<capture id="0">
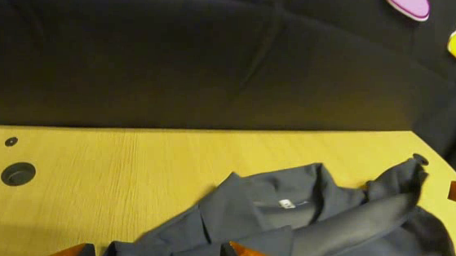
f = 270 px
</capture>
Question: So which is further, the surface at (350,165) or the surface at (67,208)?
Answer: the surface at (350,165)

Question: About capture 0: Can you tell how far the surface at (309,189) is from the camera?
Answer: around 37.1 centimeters

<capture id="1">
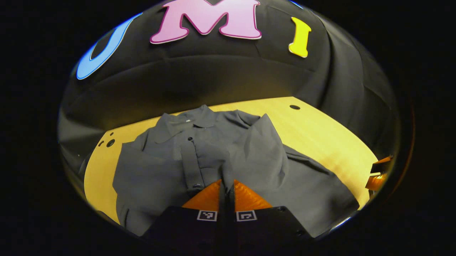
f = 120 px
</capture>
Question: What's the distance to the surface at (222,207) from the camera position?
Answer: around 8.0 centimeters

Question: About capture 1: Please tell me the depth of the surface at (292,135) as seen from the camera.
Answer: around 29.6 centimeters

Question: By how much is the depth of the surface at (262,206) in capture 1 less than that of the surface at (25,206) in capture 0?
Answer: 15.6 centimeters

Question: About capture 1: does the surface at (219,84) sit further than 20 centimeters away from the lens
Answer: yes

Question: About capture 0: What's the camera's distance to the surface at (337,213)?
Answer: around 33.3 centimeters

